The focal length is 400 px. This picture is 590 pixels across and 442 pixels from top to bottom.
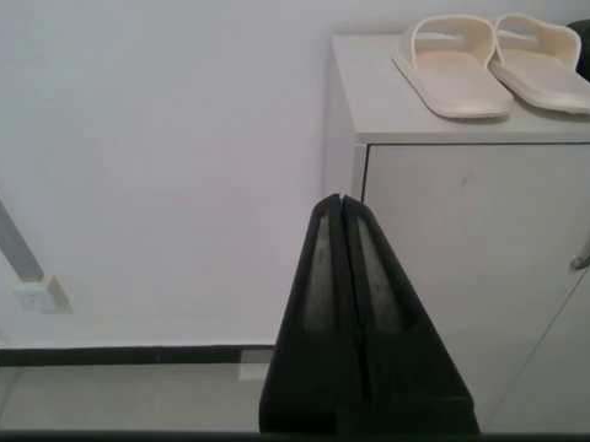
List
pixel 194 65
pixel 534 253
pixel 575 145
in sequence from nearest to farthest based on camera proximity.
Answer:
pixel 575 145
pixel 534 253
pixel 194 65

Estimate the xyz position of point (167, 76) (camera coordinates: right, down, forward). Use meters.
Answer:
(-0.156, -0.177, 0.497)

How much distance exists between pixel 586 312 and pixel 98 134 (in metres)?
0.614

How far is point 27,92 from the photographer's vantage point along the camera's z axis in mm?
503

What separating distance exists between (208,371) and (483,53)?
0.764m

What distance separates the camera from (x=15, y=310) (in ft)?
2.449

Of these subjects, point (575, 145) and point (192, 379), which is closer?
point (575, 145)

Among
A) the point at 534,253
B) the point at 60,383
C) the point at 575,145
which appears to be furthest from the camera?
the point at 60,383

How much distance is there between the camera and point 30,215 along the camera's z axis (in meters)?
0.615

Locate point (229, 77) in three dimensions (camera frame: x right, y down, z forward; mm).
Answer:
(-81, -177, 499)

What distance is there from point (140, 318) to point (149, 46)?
0.505m

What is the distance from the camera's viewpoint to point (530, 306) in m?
0.389

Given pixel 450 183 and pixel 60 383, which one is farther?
pixel 60 383

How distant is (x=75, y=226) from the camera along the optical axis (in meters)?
0.629

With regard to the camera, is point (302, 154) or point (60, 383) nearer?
point (302, 154)

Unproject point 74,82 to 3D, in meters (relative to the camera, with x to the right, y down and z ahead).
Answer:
(-0.269, -0.169, 0.497)

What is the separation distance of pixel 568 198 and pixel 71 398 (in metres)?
0.904

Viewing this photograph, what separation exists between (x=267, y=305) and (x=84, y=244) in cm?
32.7

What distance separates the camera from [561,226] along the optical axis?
325 mm

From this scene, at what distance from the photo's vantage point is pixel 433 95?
286 millimetres

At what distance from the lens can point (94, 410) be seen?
78.4 cm

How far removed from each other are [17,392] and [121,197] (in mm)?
527

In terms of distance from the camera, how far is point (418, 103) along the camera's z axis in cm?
30.1
